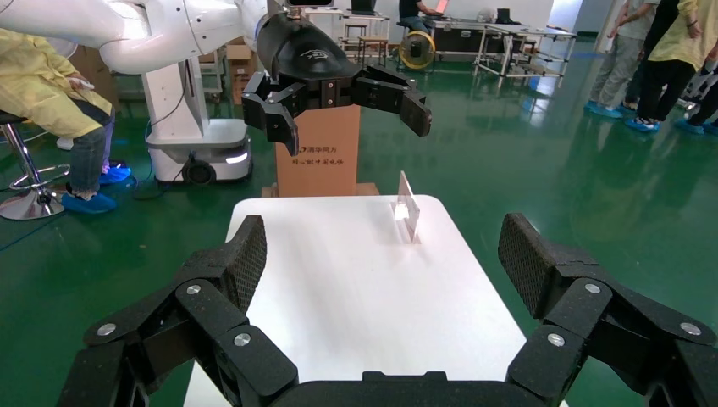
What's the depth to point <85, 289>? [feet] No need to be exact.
I'd estimate 6 feet.
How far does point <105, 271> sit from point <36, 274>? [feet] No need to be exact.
roughly 1 foot
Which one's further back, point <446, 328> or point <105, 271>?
Probably point <105, 271>.
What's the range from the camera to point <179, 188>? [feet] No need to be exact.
Roughly 8 feet from the viewpoint.
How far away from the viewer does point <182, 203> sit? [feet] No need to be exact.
About 7 feet.
